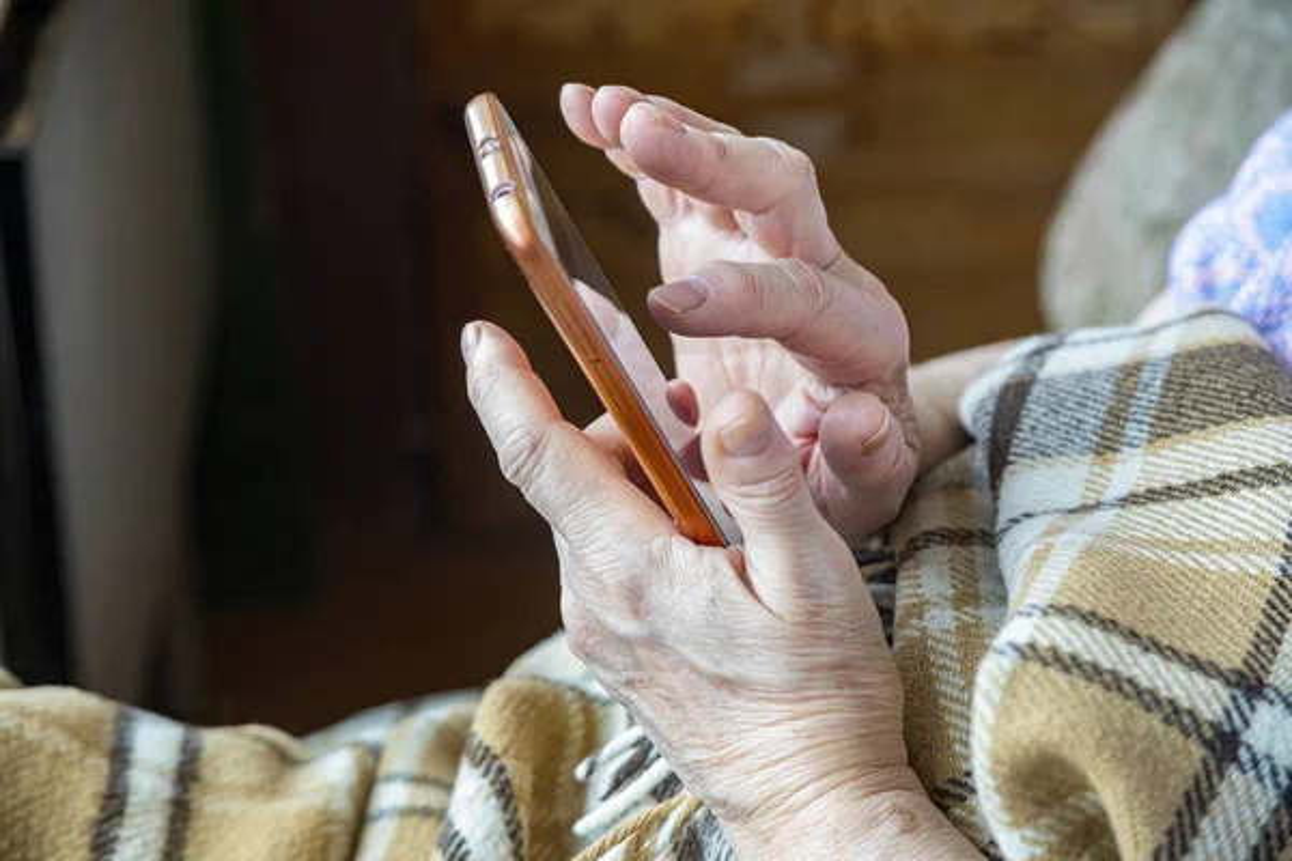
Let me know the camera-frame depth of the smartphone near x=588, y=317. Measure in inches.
24.5in.
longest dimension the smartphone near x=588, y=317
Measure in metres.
About 0.145m, I think.
